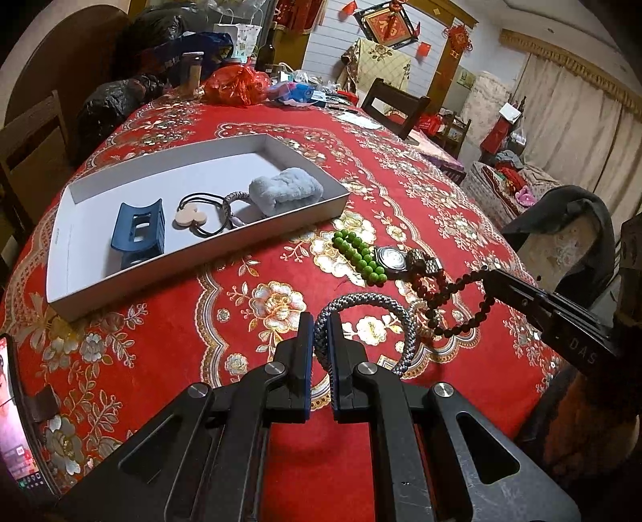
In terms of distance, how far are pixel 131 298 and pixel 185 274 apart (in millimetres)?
56

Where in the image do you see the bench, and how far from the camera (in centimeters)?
(201,341), 16.5 centimeters

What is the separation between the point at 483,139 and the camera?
8.511 ft

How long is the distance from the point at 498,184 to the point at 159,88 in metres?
3.060

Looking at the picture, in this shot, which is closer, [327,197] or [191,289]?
[191,289]

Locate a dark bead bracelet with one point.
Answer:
(462, 305)

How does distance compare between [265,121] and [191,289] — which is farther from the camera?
[265,121]

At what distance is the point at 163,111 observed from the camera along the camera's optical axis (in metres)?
0.509

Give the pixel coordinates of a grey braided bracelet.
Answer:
(367, 321)

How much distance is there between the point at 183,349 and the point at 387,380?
15.1cm

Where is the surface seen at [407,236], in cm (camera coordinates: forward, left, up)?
(32.0, -12.3, 3.6)

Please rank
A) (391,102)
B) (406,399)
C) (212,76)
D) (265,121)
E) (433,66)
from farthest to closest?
(433,66)
(391,102)
(212,76)
(265,121)
(406,399)

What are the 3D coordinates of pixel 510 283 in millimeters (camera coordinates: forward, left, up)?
(136, -138, -15)

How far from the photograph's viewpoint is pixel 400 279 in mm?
259

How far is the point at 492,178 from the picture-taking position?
7.046ft

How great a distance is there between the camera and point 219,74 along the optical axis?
0.574 m

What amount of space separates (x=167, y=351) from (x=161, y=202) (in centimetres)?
14.5

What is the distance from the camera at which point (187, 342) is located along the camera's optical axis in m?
0.162

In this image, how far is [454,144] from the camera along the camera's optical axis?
111.76 inches

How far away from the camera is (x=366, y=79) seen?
2301 millimetres
